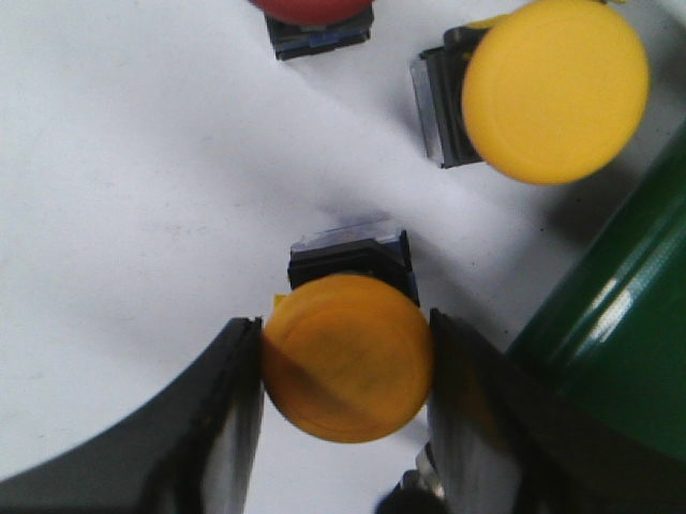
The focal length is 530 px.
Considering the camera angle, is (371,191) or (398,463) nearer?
(371,191)

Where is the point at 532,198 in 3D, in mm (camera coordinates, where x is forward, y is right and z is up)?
(194, 69, 13)

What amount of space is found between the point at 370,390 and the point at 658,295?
73mm

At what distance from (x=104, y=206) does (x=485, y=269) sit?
139 millimetres

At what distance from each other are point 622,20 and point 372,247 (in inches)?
3.12

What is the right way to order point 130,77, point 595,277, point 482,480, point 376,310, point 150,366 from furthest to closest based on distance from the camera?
point 150,366, point 130,77, point 595,277, point 376,310, point 482,480

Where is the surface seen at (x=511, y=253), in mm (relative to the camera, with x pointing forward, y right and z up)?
(199, 63, -7)

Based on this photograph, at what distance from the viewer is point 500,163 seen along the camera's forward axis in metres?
0.115

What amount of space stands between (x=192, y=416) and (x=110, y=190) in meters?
0.131

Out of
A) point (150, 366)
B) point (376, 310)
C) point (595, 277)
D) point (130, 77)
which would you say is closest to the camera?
point (376, 310)

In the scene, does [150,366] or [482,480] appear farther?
[150,366]

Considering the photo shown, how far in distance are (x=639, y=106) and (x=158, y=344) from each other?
17.1 centimetres

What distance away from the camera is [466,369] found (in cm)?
8.8

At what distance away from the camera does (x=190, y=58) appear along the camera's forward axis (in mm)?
176

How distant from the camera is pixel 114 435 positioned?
70 mm

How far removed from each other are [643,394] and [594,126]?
6.8 centimetres

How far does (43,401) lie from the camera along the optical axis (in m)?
0.199

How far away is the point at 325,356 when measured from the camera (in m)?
0.108

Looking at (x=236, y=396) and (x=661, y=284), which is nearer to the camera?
(x=236, y=396)

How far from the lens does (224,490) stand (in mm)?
79

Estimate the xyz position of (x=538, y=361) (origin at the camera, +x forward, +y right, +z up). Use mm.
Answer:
(136, 50, -32)

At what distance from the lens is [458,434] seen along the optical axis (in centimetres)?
9.3

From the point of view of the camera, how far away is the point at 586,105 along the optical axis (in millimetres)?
111
